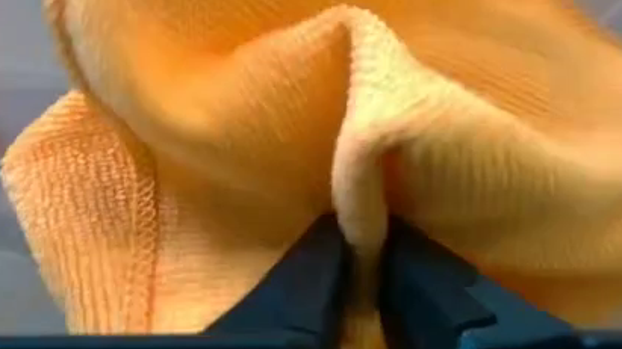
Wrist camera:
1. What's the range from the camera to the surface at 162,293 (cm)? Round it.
The depth is 12 centimeters.
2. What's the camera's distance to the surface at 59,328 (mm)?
That's 246 millimeters.
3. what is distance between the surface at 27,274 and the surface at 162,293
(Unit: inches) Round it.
Estimated: 7 inches.
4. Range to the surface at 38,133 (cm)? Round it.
Depth: 12 centimeters.
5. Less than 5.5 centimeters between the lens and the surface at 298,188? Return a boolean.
false
